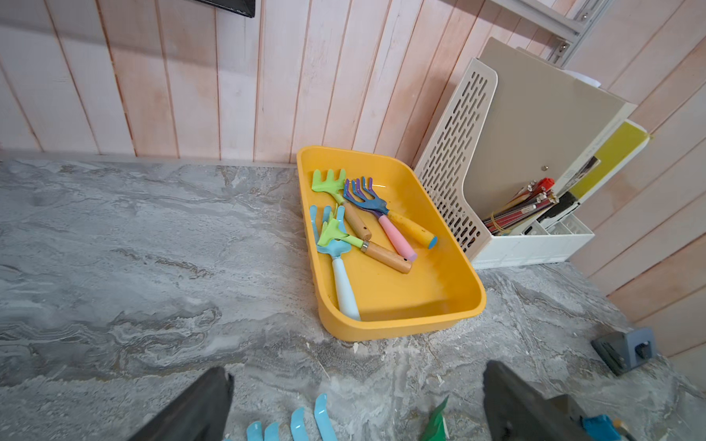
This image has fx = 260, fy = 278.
From the viewpoint of this photo, the yellow-orange storage box seen at (392,330) is 311 mm away.
Between the surface at (51,172) and the surface at (661,95), the greater distance from the camera belongs to the surface at (661,95).
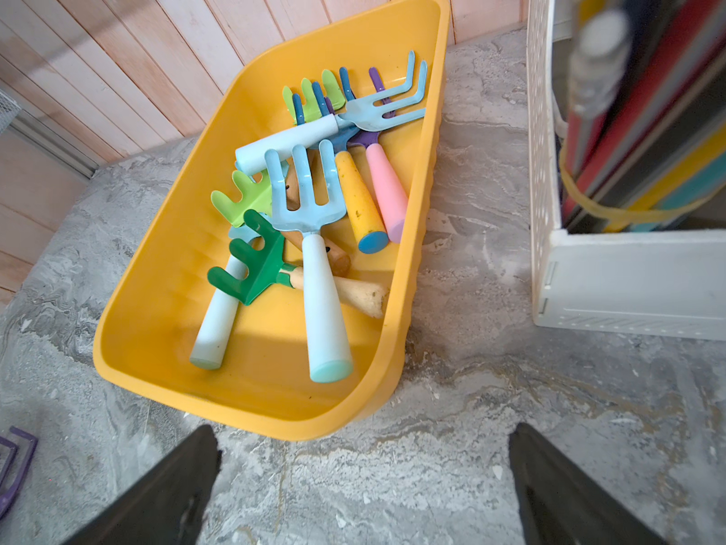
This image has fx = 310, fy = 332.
From the viewpoint of this photo, the surface at (539,414) is 169 mm away.
Between the white file organizer seen at (654,282) and the yellow storage box seen at (250,414), the greater distance from the camera belongs to the yellow storage box.
